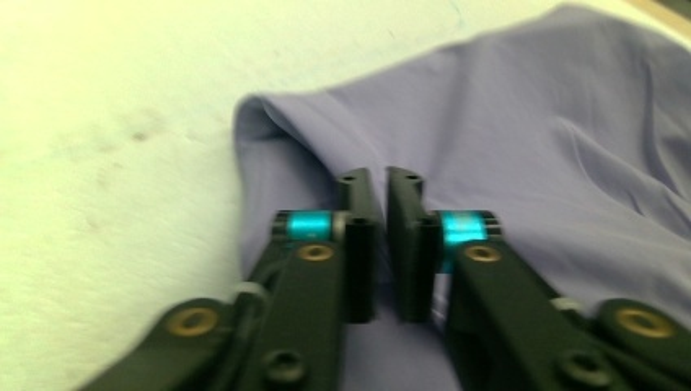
How far from the camera would you say pixel <4, 165> is?
12.4 cm.

How far from the camera would you say pixel <466, 225> is?
8.2 cm.

How far from the camera would you say pixel <318, 72> is?
18.5 cm.

How far from the camera would you say pixel <462, 328> is?
7.0 cm.

How far from the camera would you say pixel <131, 166> is?
13.3 cm.

